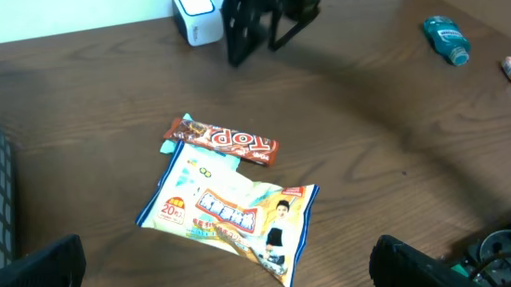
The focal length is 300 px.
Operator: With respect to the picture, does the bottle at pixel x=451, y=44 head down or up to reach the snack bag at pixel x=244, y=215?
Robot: down
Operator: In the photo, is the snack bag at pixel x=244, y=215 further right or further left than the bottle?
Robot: left
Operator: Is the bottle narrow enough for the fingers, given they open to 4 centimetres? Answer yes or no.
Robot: no
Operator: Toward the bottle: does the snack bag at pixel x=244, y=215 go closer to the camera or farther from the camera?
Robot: farther
